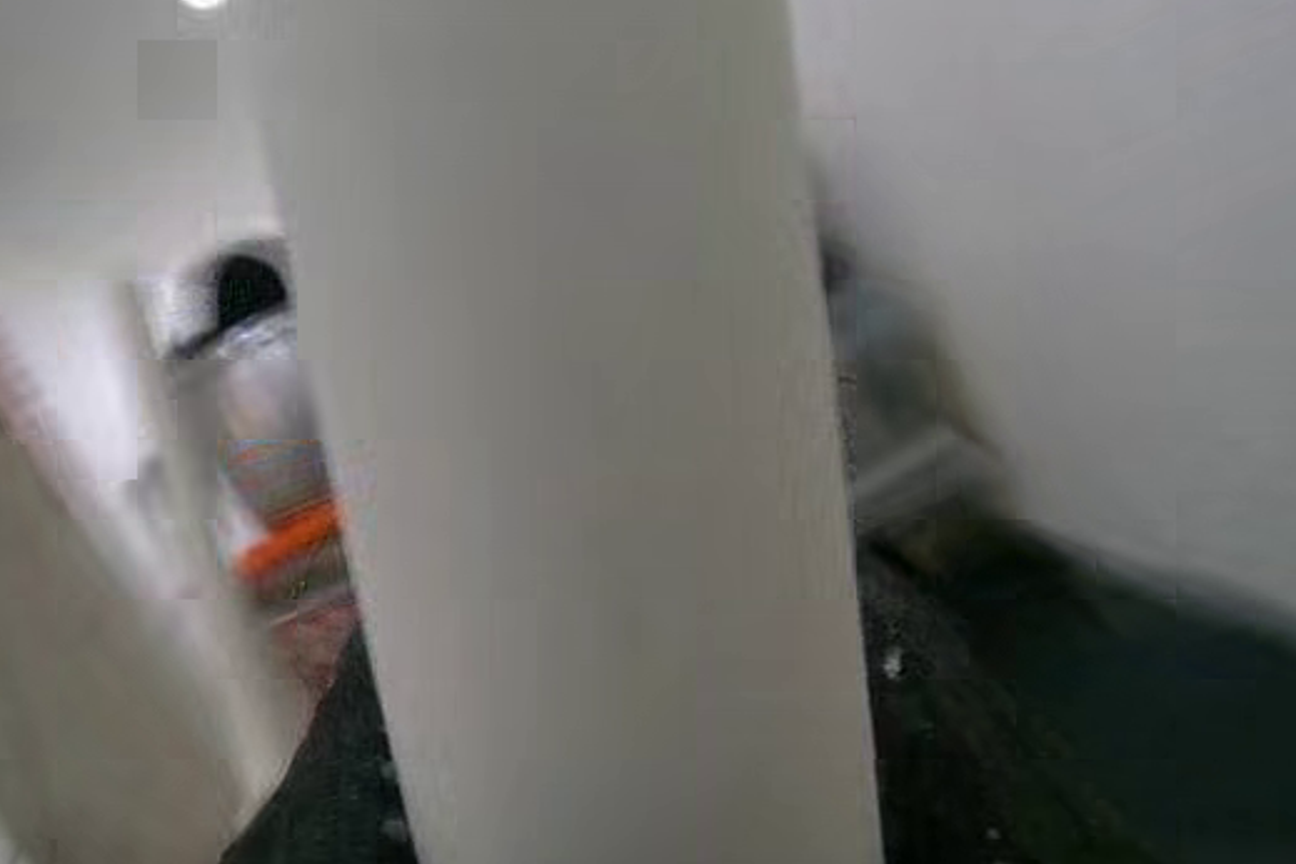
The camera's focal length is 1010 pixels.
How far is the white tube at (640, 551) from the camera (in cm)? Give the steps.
Physical size ≈ 3.0 cm
Edge pixels: (360, 586), (846, 526)
Size in the image = √((846 - 360)² + (586 - 526)²) = 490 px
Distance from the camera = focal length × physical size / size in the image = 1010 × 3.0 / 490 = 6.2 cm
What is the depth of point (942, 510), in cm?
84.4
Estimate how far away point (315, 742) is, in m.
0.068
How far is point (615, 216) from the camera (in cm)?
5.9
